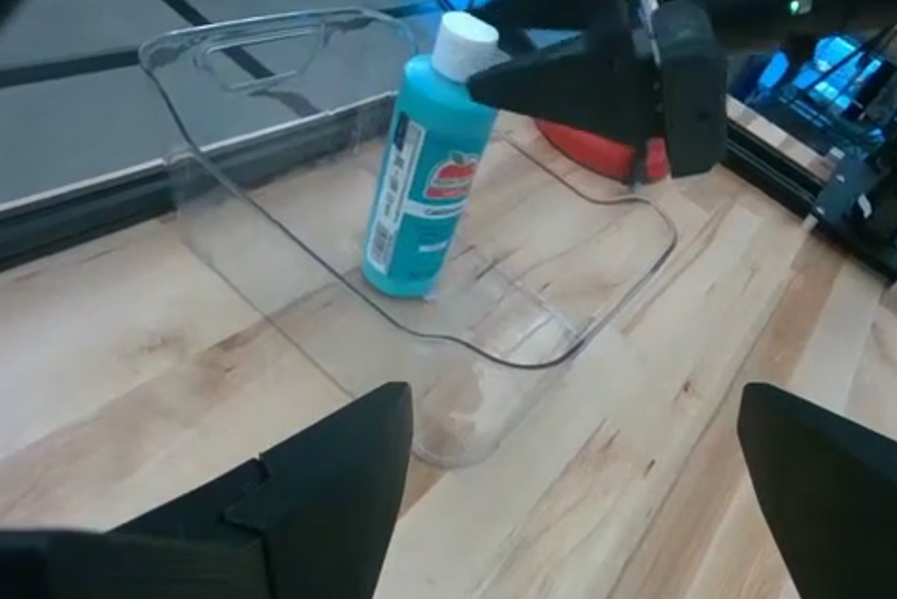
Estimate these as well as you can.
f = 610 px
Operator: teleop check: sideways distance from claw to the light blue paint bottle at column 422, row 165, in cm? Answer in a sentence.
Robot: I need to move sideways to line up with the light blue paint bottle at column 422, row 165, and the move is 6.8 centimetres to the left.
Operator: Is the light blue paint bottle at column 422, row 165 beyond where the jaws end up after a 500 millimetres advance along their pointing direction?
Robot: no
